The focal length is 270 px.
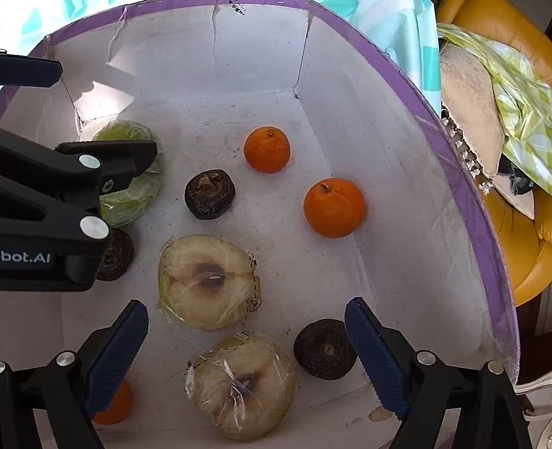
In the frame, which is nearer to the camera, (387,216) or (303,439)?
(303,439)

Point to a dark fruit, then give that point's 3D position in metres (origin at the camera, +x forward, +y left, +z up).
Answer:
[325,350], at (0.150, -0.032, -0.075)

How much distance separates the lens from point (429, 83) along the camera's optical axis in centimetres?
24.7

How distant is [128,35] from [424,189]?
0.258 metres

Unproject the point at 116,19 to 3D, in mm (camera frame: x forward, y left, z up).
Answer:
(149, 128, 177)

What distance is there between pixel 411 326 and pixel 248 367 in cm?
10.4

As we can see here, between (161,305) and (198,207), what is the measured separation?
2.96 inches

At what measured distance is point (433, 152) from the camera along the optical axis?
0.126 meters

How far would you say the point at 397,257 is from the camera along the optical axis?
0.535 feet

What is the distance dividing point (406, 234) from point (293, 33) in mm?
201

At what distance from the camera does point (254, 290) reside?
15.7 centimetres

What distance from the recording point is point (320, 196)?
0.609ft

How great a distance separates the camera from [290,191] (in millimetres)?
222

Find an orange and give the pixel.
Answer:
(114, 403)

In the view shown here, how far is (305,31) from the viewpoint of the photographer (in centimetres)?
20.5

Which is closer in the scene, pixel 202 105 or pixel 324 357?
pixel 324 357

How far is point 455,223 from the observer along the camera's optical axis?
4.49 inches

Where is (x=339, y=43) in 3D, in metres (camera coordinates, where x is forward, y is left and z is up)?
(0.176, -0.053, 0.142)

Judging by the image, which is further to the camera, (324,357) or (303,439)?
(324,357)
